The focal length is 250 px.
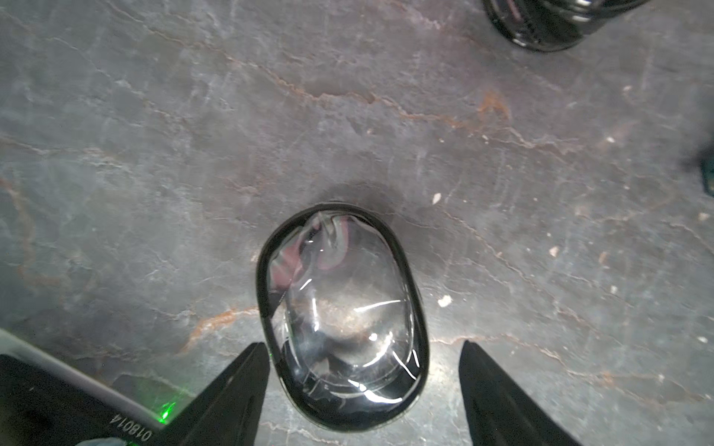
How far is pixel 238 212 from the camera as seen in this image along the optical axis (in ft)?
0.479

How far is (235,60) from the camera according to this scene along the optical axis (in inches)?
5.40

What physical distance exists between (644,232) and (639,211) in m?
0.013

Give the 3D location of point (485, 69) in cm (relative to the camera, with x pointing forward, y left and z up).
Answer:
(14.1, -7.1, 7.8)

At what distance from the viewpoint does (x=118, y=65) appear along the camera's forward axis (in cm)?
13.6

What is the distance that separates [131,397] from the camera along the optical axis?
0.513 feet

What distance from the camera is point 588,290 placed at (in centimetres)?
15.7

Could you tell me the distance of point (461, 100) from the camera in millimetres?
142

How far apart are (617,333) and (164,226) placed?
28.8cm

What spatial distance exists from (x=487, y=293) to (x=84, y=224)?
24.3 cm

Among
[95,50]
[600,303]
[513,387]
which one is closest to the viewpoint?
[513,387]

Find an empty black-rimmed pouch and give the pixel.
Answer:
[341,320]

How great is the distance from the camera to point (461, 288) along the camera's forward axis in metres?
0.154

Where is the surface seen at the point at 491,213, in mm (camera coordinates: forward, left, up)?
(150, -79, 2)

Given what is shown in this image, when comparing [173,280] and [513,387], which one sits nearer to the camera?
[513,387]

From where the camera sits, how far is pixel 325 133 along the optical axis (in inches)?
5.61

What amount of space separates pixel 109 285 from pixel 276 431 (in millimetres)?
133
